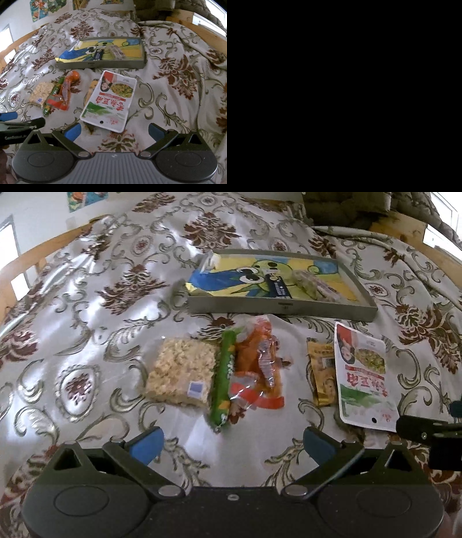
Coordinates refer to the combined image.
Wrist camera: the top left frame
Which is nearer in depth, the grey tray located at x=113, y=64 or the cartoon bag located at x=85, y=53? The grey tray
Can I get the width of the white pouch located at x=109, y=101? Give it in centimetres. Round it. About 10 centimetres
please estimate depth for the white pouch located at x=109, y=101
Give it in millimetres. About 249 millimetres
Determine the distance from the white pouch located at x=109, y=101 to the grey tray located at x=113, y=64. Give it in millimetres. About 156 millimetres
